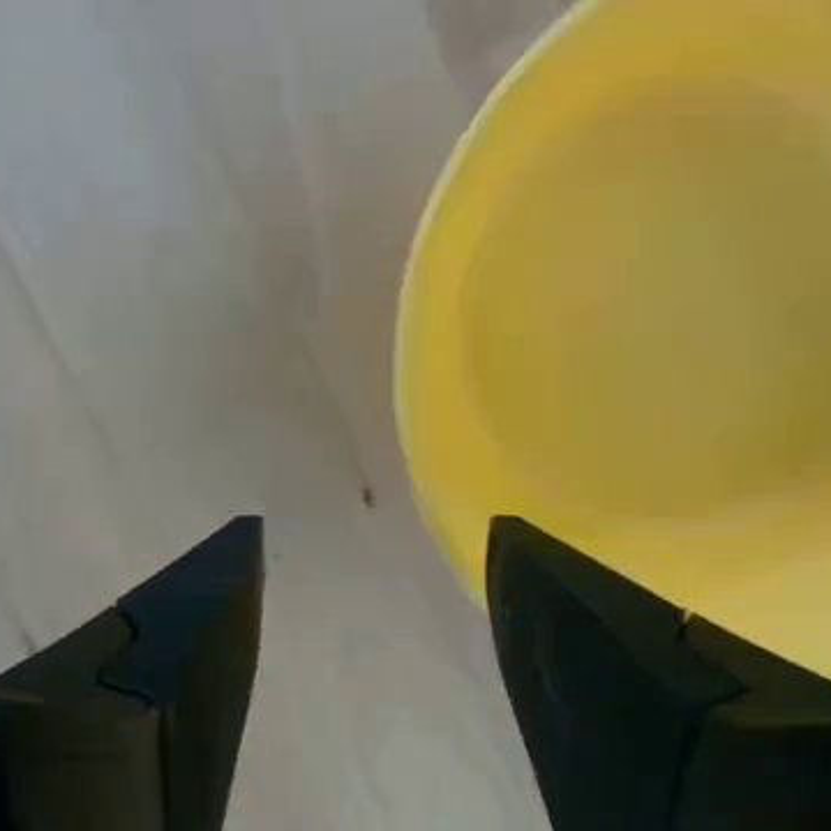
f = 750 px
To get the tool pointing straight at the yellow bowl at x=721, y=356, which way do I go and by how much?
right: 6.6 centimetres and up: 2.0 centimetres
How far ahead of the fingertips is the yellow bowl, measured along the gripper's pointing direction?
3.7 centimetres
